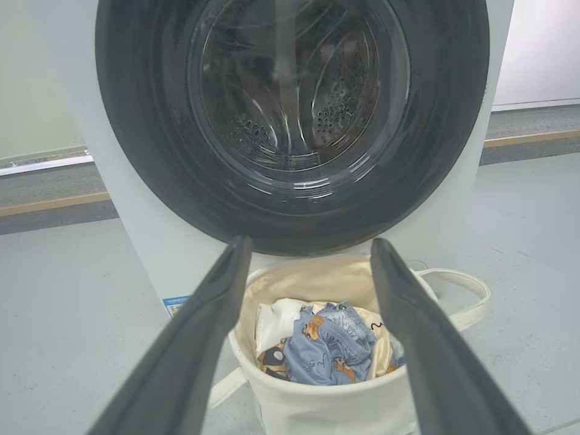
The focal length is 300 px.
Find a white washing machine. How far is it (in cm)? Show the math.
Position in the image: (281, 115)
Opposite edges: (91, 154), (480, 154)
Size in the image = 480 - 91 = 389 px
Real size ≈ 58.3 cm
Depth = focal length * real size / size in the image = 300 * 58.3 / 389 = 45.0 cm
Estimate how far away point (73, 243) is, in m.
1.021
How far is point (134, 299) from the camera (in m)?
0.763
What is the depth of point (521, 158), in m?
1.327
